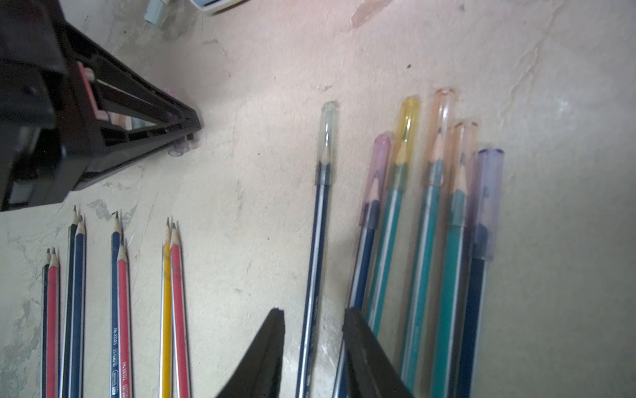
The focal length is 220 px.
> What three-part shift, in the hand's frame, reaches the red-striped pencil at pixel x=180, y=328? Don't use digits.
nine centimetres left, five centimetres down, four centimetres forward
